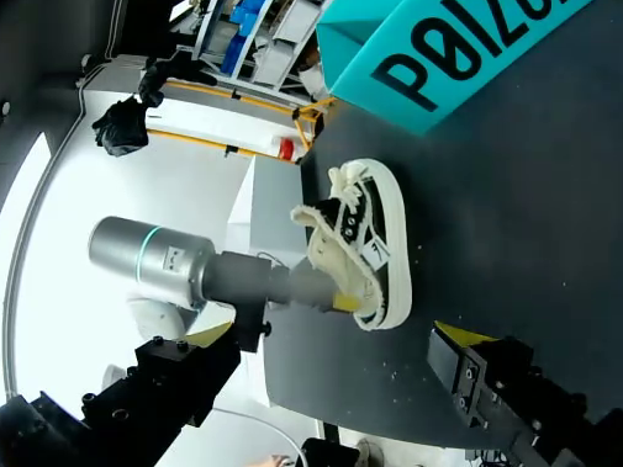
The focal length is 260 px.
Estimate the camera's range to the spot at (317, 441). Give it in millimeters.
1092 mm.
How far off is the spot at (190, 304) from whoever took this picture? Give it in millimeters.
283 mm.
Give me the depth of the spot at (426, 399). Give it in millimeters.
249 mm.
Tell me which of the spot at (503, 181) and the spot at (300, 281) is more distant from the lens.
The spot at (300, 281).
